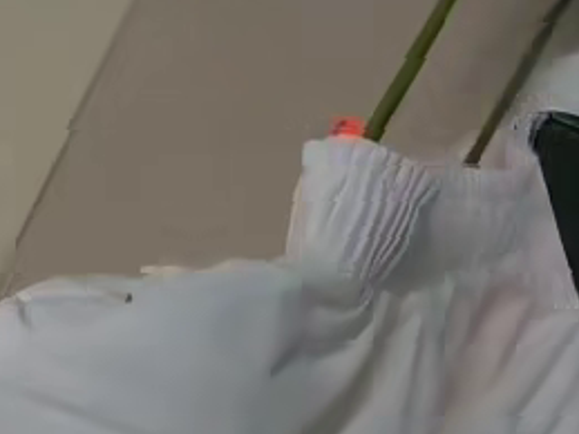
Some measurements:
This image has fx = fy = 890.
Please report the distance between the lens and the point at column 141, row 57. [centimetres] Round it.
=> Approximately 44 cm.
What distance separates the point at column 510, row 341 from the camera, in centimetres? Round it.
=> I'd estimate 29 cm.
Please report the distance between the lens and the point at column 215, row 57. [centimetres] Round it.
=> 42 cm or so.
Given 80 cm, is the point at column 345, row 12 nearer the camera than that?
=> yes
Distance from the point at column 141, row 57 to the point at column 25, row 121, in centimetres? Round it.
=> The distance is about 7 cm.
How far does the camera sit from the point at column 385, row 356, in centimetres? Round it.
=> The camera is 28 cm from the point at column 385, row 356.
